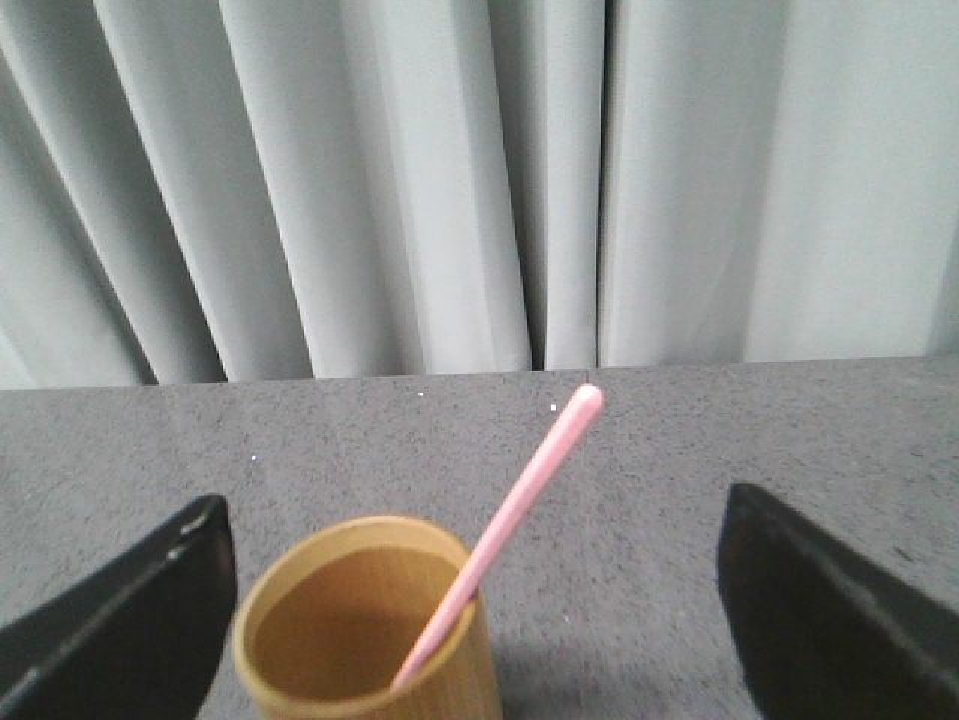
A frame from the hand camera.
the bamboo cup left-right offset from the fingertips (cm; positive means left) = 6.0
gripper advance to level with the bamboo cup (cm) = 13.0
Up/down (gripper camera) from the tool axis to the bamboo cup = down
